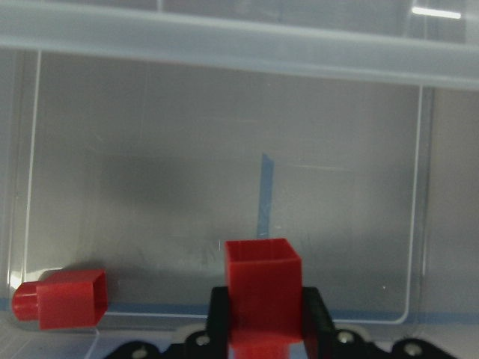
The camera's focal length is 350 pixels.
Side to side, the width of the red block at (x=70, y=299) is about 4 cm.
